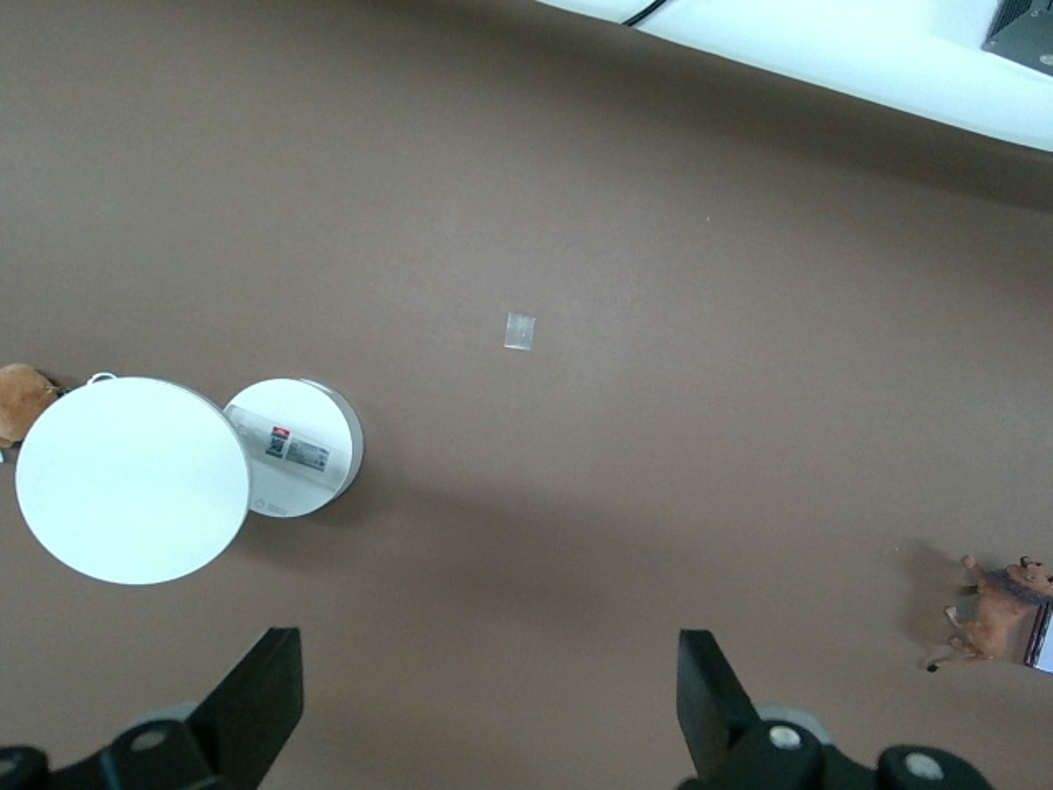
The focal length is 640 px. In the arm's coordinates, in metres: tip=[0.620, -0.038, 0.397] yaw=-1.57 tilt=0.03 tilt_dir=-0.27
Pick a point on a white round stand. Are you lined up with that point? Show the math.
White round stand: at (298, 428)
Spot straight below the gripper: (517, 444)
Offset right in the picture ~ -0.183 m
Offset up in the picture ~ 0.022 m
Picture right, in the arm's axes = (cos(yaw), sin(yaw)) = (cos(-1.57), sin(-1.57)) = (0.001, -1.000)
Picture up, in the arm's axes = (-sin(yaw), cos(yaw)) = (1.000, 0.001)
Move = offset right * picture right + offset up * picture up = -0.183 * (0.001, -1.000) + 0.022 * (1.000, 0.001) = (0.022, 0.183) m
New position = tip + move = (0.620, -0.038) + (0.022, 0.183) = (0.642, 0.145) m
Distance to move = sqrt(0.022**2 + 0.183**2) = 0.184 m
Lined up (within 0.02 m)? 0.184 >= 0.02, so no
